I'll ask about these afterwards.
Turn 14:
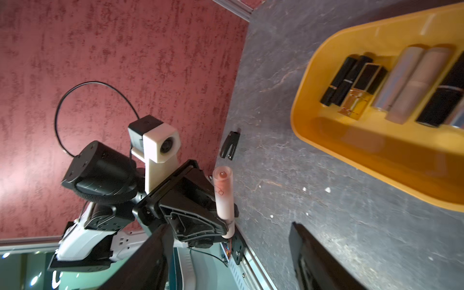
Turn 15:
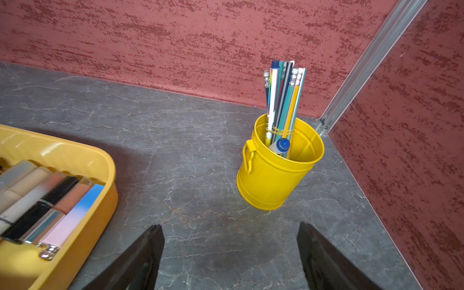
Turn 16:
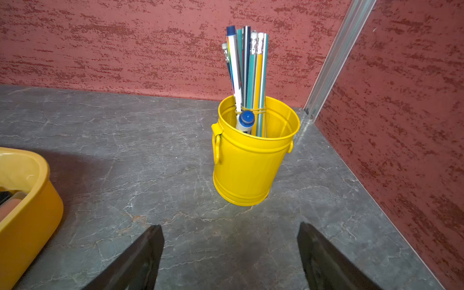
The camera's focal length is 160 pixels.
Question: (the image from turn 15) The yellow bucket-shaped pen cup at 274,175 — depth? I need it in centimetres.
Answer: Approximately 20.5 cm

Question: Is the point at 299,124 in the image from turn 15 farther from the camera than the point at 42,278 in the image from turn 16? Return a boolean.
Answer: True

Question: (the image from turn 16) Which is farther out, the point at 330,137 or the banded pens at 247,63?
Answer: The point at 330,137

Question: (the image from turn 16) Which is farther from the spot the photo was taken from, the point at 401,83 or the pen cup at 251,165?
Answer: The point at 401,83

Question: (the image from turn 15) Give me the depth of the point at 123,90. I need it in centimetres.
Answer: Approximately 40.4 cm

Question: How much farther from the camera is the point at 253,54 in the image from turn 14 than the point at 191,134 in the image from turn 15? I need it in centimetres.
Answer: 25.5 cm

